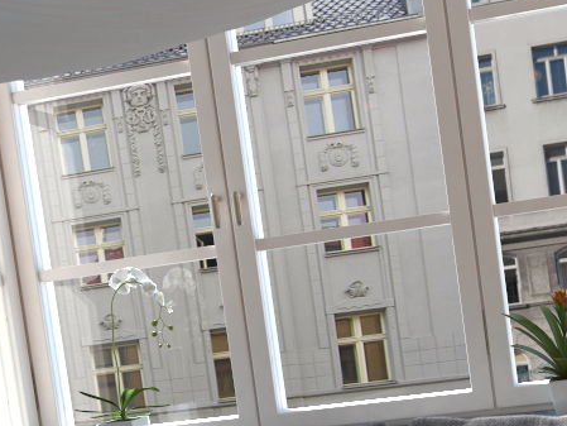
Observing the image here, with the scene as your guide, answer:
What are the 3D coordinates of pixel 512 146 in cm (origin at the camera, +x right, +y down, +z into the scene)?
(1197, -354, 5869)

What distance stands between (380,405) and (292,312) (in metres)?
58.9

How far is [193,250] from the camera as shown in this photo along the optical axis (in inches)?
130

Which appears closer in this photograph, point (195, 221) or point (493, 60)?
point (493, 60)

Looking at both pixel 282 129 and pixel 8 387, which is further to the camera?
pixel 282 129

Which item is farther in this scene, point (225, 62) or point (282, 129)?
point (282, 129)

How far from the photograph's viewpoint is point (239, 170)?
3262 mm

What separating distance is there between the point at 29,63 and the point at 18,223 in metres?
2.30

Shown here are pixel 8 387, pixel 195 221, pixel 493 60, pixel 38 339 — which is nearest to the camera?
pixel 38 339

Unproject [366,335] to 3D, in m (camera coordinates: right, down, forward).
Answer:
(4.48, 6.59, 60.26)

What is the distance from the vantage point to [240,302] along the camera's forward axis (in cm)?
325

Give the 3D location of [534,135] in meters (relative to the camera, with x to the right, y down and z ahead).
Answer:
(13.05, -4.04, 58.17)

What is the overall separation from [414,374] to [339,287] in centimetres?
637

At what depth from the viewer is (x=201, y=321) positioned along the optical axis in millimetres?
63352

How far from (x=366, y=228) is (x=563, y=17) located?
5691 centimetres

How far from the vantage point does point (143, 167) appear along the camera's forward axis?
64679 millimetres

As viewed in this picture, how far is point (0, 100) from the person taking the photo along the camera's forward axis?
11.5 feet

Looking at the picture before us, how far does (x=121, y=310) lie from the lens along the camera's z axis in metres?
64.6

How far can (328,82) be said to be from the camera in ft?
202

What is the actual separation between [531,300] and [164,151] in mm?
21991

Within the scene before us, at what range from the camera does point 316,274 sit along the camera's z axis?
202 ft

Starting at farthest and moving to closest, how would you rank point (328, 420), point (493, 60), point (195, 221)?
point (195, 221)
point (493, 60)
point (328, 420)

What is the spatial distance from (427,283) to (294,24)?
1557 centimetres
